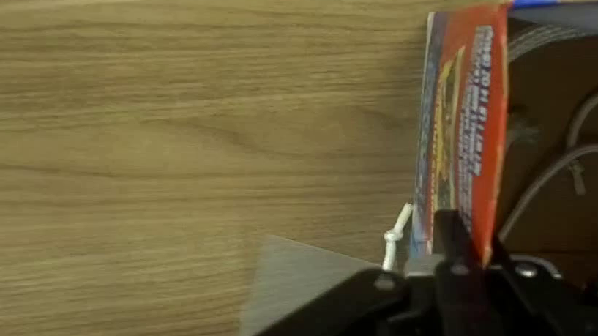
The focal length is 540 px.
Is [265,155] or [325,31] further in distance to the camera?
[265,155]

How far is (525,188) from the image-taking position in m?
0.350

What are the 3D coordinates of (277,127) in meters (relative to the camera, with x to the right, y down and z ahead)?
(-0.014, -0.027, 0.357)

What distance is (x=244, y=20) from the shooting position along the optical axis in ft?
1.115

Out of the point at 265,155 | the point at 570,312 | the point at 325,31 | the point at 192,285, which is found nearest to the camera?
the point at 570,312

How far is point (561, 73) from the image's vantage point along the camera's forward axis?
1.066ft

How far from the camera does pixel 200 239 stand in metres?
0.385

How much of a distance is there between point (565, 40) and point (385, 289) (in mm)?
271

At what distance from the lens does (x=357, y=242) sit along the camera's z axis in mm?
374

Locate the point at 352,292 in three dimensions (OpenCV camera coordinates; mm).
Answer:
(12, 27, 115)

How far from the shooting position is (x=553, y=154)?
34.1 centimetres

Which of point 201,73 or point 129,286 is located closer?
point 201,73

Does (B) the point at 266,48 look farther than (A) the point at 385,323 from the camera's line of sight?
Yes

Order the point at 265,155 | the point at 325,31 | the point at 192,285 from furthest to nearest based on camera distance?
the point at 192,285, the point at 265,155, the point at 325,31

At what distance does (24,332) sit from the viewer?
1.377 ft

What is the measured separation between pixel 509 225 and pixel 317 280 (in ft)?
0.460

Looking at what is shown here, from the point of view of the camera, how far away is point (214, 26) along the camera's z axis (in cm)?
34.3

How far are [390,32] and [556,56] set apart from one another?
0.106m

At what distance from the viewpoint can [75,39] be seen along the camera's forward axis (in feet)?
1.162

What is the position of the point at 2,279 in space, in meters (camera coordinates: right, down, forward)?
(-0.208, 0.079, 0.408)

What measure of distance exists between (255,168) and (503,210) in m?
0.173

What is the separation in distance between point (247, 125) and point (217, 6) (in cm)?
7.6

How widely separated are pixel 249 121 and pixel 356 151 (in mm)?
73
